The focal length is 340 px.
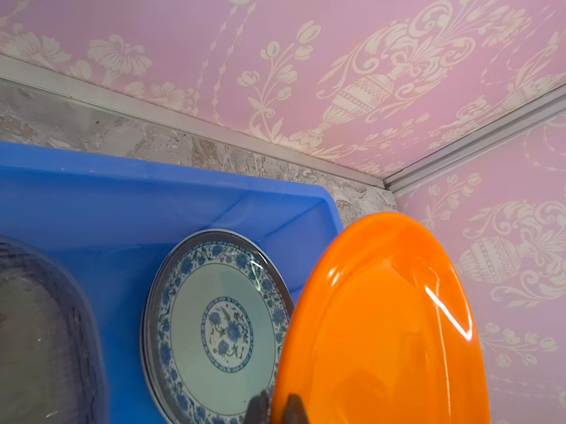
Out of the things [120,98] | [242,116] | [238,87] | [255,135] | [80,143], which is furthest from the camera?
[255,135]

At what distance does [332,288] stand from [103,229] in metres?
0.158

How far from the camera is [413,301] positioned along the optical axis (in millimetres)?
166

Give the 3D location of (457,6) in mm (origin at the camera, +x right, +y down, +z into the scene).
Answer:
(178, -196, 353)

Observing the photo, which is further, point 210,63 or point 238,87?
point 238,87

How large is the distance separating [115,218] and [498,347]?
0.686m

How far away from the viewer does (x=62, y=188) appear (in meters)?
0.159

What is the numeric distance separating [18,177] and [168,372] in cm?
13.4

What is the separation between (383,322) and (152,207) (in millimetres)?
147

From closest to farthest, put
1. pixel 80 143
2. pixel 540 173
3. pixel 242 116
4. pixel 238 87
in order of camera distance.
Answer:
pixel 80 143 → pixel 238 87 → pixel 242 116 → pixel 540 173

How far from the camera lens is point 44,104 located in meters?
0.259

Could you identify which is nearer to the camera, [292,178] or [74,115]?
[74,115]

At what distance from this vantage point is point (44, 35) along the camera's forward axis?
265 mm

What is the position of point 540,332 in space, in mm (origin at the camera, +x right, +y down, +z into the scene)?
(441, 194, 582)

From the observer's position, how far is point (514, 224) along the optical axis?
0.617 m

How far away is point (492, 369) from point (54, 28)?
78.1cm

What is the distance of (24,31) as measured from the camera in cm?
25.8

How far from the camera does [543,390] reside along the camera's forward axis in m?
0.573

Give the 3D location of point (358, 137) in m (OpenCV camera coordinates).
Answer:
(0.122, -0.112, 0.548)

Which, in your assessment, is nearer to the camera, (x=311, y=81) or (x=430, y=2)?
(x=430, y=2)

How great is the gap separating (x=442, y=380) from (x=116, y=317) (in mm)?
206

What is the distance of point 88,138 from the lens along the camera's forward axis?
0.274 meters

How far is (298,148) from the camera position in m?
0.525
